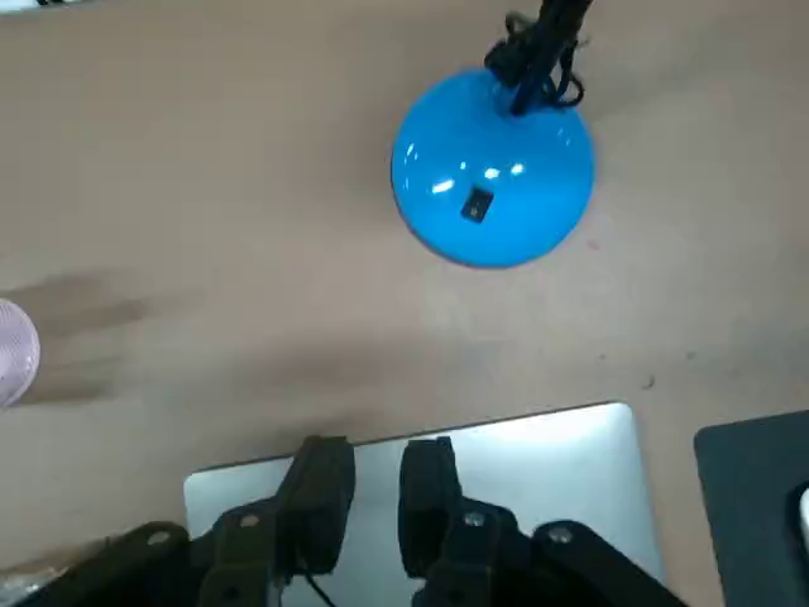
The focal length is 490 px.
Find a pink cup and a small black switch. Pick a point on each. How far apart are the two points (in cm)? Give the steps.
Pink cup: at (14, 353), depth ≈ 32.2 cm
Small black switch: at (477, 206), depth ≈ 30.8 cm
Difference across the image ≈ 31.9 cm
Depth difference = 32.2 - 30.8 = 1.4 cm
Distance = √(difference across the image² + depth difference²) = √(31.9² + 1.4²) = 31.9 cm
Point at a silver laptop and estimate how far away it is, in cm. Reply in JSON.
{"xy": [518, 467], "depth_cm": 32.6}
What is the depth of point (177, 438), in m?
0.335
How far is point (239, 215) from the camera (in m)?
0.343
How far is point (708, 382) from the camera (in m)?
0.333
